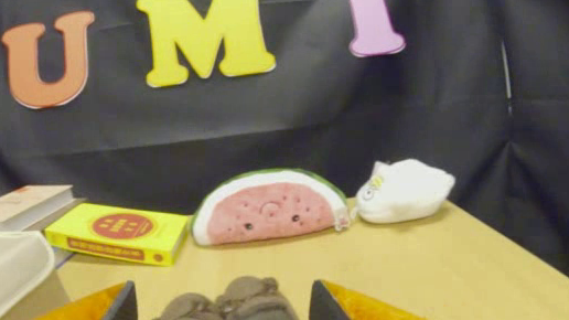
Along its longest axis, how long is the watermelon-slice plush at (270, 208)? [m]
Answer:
0.275
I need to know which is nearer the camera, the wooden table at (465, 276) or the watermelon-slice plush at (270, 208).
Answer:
wooden table
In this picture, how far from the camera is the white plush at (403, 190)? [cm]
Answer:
58.7
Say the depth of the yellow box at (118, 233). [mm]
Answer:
618
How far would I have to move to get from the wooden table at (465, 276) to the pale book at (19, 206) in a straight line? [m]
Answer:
0.839
